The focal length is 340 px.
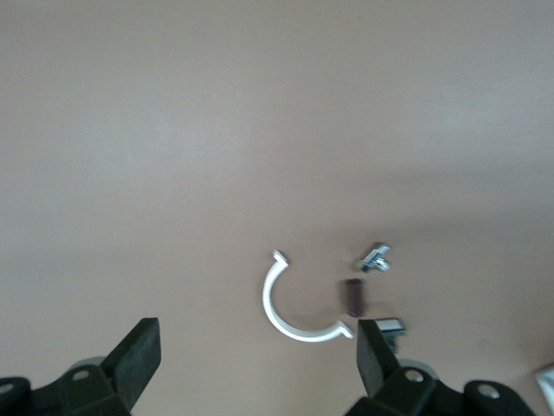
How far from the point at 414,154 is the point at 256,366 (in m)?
0.475

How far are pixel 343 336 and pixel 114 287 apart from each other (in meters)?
0.430

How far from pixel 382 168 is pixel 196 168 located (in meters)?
0.314

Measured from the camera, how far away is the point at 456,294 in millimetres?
593

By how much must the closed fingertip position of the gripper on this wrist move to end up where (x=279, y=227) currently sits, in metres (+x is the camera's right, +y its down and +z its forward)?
(0.009, -0.035, 0.421)

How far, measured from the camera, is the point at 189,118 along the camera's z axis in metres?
0.561

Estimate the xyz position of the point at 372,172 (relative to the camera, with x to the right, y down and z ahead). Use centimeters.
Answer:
(15.6, -6.7, 56.4)

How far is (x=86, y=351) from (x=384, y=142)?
2.199 ft

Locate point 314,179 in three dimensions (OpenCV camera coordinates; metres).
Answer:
(0.059, -0.054, 0.570)

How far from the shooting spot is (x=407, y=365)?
0.379 ft

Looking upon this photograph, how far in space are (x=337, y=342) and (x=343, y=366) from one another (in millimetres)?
49

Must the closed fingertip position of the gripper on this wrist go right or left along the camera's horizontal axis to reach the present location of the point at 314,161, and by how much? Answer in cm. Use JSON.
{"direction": "right", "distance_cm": 6.9}

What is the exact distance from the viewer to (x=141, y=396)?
65.1cm

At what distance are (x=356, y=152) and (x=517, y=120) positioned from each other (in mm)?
265

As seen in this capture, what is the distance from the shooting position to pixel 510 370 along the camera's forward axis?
61.2 centimetres

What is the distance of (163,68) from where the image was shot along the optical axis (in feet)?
1.805

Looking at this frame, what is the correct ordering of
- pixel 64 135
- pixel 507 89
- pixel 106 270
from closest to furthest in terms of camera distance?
pixel 507 89 < pixel 64 135 < pixel 106 270

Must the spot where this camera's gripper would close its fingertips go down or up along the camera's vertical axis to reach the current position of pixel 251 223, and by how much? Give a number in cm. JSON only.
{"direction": "up", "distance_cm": 4.2}

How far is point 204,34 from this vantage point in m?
0.539

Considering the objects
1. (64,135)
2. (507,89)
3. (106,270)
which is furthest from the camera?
(106,270)

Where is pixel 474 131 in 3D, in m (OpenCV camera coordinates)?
(0.321, -0.132, 0.548)

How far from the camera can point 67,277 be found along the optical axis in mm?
615

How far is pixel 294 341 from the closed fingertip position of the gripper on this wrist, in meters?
0.490

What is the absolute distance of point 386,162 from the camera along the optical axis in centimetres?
56.1

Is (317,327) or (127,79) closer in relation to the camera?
(127,79)

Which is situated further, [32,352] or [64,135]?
[32,352]
